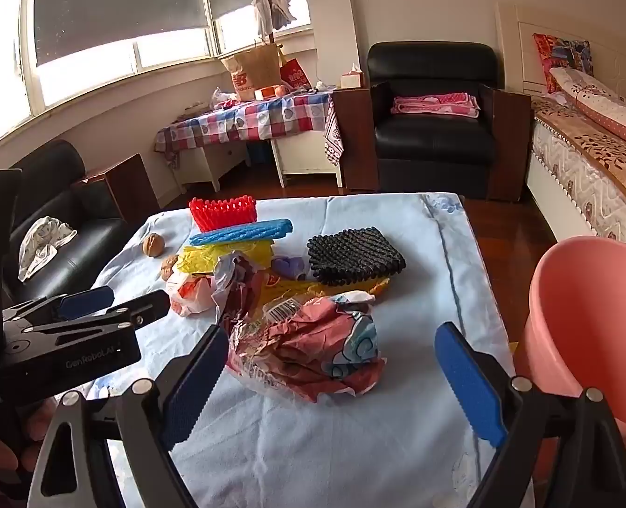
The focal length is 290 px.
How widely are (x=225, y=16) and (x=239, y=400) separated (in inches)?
106.13

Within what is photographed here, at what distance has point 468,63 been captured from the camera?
3.921 feet

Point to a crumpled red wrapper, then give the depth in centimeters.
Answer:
[317,348], 17.1 centimeters

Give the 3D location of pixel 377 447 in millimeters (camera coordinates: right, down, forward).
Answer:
(38, 122, 148)

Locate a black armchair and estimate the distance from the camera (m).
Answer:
[434, 133], 1.108 m

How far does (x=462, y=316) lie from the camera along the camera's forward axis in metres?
0.205

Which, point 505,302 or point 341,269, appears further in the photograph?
point 505,302

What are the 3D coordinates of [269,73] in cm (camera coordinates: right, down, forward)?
(-29.8, -115.6, 157.8)

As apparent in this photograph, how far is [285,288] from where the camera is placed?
24.6 cm

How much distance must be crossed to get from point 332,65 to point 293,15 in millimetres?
472

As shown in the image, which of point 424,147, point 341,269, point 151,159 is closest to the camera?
point 341,269

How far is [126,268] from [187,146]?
61.99 inches

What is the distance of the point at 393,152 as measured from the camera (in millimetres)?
1207

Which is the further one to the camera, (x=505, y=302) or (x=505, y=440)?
(x=505, y=302)

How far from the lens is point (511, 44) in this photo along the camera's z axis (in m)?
1.028

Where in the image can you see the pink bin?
(616, 334)

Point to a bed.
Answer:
[625,166]

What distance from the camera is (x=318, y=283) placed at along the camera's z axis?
9.88 inches

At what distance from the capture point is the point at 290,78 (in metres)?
1.740

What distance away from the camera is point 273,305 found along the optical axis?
21.1cm

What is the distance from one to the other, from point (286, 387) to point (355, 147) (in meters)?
1.264
